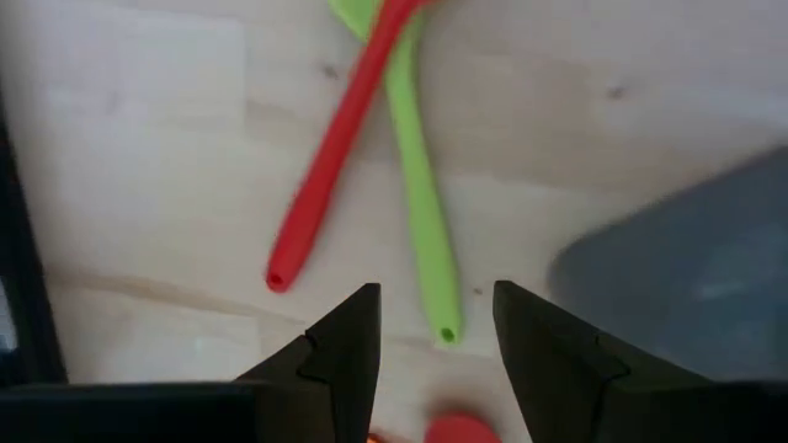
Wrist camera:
Vertical offset of the red utensil located at <335, 155> w.r.t. gripper axis, end-effector frame.
[1] 1.0 inches up [2] 1.0 inches down
Answer: 1
Straight-line distance, gripper fingertips to the green utensil located at <419, 222>?
[1] 2.9 inches [2] 5.7 inches
Answer: 1
Do I correct left or right to get aligned with the red utensil located at <335, 155>?
[1] right [2] left
Answer: 2
Depth reading at the red utensil located at <335, 155>?
[1] 3.8 inches [2] 11.8 inches [3] 6.7 inches [4] 2.2 inches
Answer: 3
